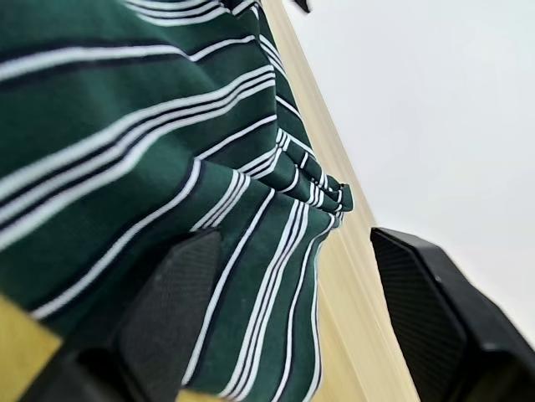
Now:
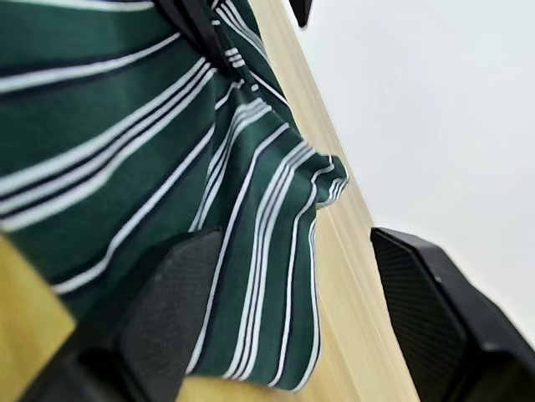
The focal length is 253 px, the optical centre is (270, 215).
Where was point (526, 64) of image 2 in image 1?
[522, 57]
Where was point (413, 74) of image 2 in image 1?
[409, 69]
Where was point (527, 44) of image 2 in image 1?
[523, 37]
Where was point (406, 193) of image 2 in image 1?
[405, 188]
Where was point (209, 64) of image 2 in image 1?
moved
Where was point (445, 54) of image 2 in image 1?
[442, 47]
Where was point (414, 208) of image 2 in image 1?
[412, 203]
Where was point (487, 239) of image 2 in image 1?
[486, 231]
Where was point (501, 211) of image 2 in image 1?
[500, 204]
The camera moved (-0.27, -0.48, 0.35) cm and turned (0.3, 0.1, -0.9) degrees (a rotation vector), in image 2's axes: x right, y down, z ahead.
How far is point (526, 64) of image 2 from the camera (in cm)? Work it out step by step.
In image 1: (522, 57)
Lens distortion: too large to triangulate
Estimated depth ≈ 44.3 cm
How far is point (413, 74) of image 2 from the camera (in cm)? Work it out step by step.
In image 1: (409, 69)
Lens distortion: small
Without the rotation = (409, 69) rotated by (-0.3, -0.1, 0.9) degrees = (410, 73)
Parallax in x = 410 − 413 = -3 px, too small to triangulate
Estimated depth ≈ 51.2 cm
